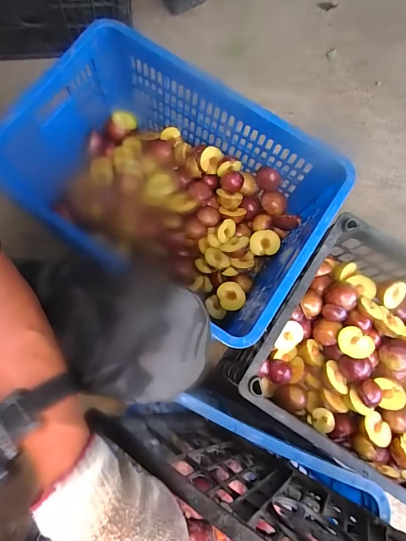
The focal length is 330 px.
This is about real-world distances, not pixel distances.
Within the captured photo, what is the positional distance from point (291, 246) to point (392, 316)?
9.05 inches

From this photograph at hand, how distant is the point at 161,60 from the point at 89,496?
632 mm

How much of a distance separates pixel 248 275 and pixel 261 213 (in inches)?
5.63

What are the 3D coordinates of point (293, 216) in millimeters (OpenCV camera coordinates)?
(180, -113, 702)

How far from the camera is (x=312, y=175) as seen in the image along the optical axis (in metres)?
0.640

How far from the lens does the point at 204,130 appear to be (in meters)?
0.710

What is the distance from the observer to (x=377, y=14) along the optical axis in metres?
1.246

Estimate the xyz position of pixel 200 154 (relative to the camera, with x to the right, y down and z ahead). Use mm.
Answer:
(-12, -251, 710)

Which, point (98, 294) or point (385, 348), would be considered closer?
point (98, 294)

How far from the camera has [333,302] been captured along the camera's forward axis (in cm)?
64.7

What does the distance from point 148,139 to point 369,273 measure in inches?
22.80

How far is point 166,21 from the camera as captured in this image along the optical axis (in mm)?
986

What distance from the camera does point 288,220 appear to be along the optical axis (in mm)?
709

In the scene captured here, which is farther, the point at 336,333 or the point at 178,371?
the point at 336,333

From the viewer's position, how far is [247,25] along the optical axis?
993 mm

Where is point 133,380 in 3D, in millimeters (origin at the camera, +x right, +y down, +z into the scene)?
(-61, 94, 282)

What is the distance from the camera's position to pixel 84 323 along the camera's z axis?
0.963 ft

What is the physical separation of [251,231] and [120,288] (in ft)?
1.609

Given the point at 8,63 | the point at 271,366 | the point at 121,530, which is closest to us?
the point at 121,530

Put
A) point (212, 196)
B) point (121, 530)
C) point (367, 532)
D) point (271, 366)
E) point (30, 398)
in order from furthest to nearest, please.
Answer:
point (212, 196) → point (271, 366) → point (367, 532) → point (30, 398) → point (121, 530)

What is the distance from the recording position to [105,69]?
64.1 cm

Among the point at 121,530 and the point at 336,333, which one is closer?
the point at 121,530

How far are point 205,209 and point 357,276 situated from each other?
12.98 inches
